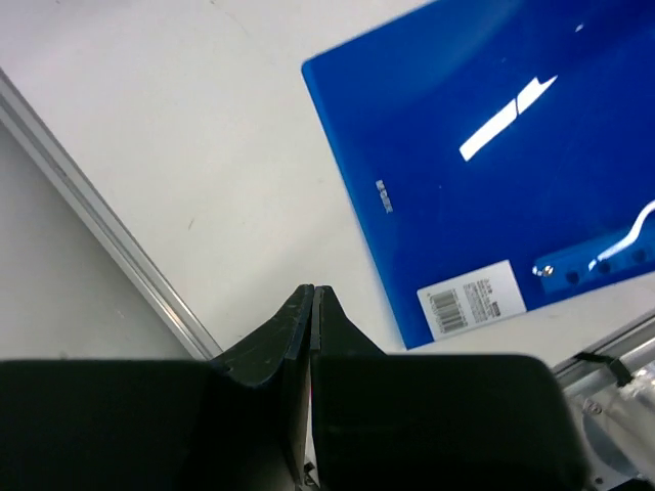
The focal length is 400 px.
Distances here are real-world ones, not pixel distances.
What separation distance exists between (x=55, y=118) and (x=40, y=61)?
0.04 meters

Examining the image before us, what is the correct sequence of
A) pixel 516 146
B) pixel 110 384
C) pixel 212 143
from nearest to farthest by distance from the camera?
pixel 110 384, pixel 516 146, pixel 212 143

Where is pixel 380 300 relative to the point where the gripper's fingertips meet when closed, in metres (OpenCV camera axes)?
(0.046, 0.023, 0.172)

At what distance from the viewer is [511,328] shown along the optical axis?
1.019 ft

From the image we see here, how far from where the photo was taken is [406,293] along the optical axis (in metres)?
0.32

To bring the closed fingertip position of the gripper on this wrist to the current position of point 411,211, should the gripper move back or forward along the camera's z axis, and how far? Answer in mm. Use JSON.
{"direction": "forward", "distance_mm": 153}

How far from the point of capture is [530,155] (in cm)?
28.2

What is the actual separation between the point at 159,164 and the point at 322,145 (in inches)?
5.40

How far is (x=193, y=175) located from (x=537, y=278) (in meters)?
0.28

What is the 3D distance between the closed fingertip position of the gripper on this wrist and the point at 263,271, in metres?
0.19

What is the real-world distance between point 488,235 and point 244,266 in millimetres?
195

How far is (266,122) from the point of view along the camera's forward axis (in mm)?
308

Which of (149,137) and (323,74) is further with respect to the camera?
(149,137)

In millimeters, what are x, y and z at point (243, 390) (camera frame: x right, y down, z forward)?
(-9, 15, 43)

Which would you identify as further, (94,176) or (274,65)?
(94,176)

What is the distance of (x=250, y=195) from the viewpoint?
12.64 inches

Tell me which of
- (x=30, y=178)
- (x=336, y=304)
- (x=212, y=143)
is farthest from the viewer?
(x=30, y=178)

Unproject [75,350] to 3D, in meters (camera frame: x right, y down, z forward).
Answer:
(-0.232, 0.090, 0.359)

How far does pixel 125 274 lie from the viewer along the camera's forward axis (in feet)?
1.19

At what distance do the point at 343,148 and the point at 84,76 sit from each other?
22.1 centimetres

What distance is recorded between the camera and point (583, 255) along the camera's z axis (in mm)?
289

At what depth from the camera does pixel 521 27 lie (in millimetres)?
270

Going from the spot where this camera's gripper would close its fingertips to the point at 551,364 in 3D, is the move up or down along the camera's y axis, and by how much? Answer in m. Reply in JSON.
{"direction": "down", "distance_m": 0.073}

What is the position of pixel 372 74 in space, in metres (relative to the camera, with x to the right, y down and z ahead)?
(0.030, -0.129, 0.290)

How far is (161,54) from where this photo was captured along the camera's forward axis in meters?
0.31

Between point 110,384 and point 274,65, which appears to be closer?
point 110,384

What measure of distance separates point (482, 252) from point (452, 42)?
0.15m
